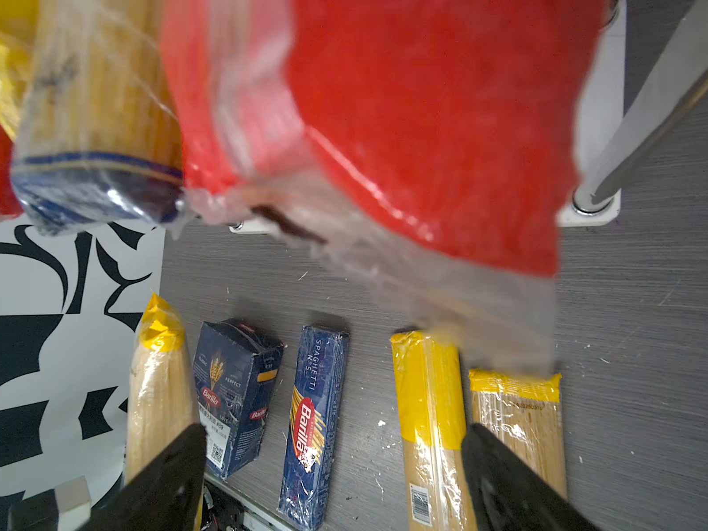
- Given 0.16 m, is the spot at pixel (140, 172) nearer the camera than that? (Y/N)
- Y
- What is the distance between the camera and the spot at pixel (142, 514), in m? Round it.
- 0.06 m
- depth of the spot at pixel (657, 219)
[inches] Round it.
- 12 in
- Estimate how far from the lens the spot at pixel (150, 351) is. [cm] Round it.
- 23 cm
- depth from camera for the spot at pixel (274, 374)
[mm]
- 489 mm
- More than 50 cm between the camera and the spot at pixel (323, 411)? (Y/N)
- N
